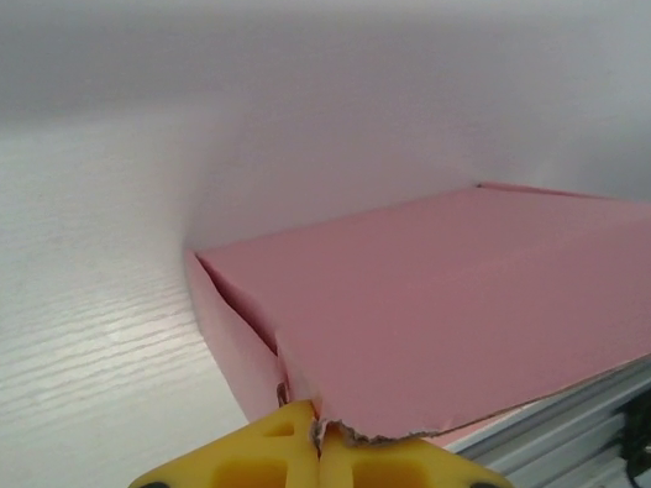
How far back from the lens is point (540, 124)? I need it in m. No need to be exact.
approx. 0.27 m
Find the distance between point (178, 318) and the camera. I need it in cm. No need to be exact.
approx. 20 cm
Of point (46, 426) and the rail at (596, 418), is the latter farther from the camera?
yes
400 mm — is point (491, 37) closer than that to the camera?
yes
